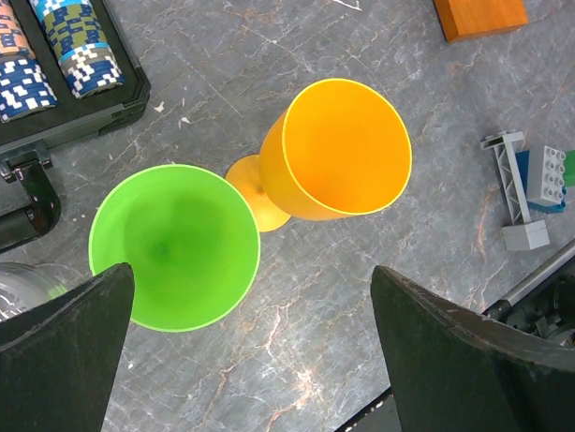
Which way, leftward or rightward in the camera's view, must the green cup at (174, 224) be slid to knock into the orange cup at (328, 172)? Format: JSON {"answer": "rightward"}
Numbering the items starting from the image's left edge, which gets number 1, the green cup at (174, 224) or the orange cup at (328, 172)? Format: JSON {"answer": "the green cup"}
